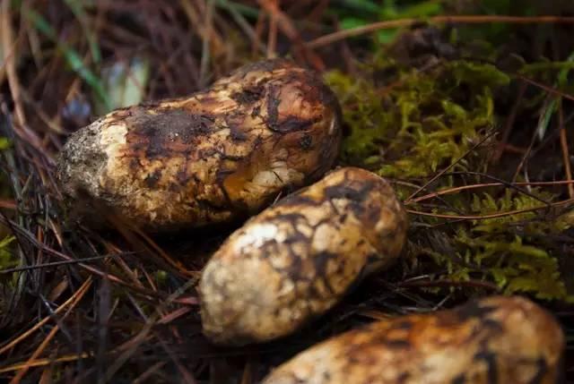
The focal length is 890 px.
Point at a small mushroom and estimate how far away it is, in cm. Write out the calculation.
Position in the image: (204, 150)
Edges: (62, 188), (339, 113)
Apparent size = √((339 − 62)² + (188 − 113)²) = 287 px
Real size ≈ 8.6 cm
Depth = focal length × real size / apparent size = 890 × 8.6 / 287 = 26.7 cm
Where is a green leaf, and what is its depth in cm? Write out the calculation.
Position in the image: (125, 83)
Edges: (99, 114), (146, 57)
Apparent size = √((146 − 99)² + (114 − 57)²) = 74 px
Real size ≈ 2.9 cm
Depth = focal length × real size / apparent size = 890 × 2.9 / 74 = 34.9 cm
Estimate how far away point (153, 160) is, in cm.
26.3
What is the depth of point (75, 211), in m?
0.269
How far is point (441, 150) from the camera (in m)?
0.292
